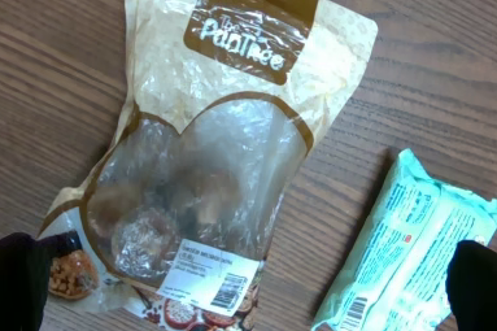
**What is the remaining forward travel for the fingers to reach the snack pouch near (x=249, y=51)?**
17.1 centimetres

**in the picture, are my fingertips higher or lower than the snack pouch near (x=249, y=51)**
lower

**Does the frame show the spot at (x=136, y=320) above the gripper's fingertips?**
no

